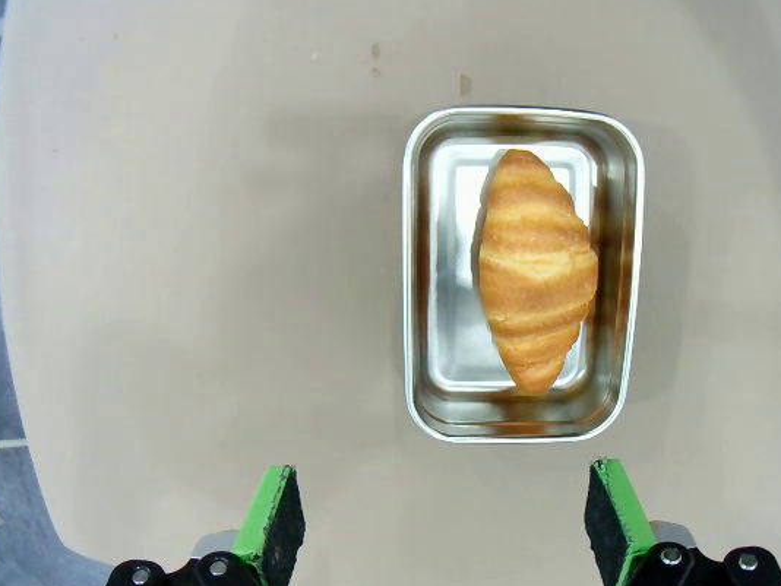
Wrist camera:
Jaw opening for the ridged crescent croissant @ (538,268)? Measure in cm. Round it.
7 cm

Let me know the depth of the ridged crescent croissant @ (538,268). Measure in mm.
281 mm

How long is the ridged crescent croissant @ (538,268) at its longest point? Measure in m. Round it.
0.14 m

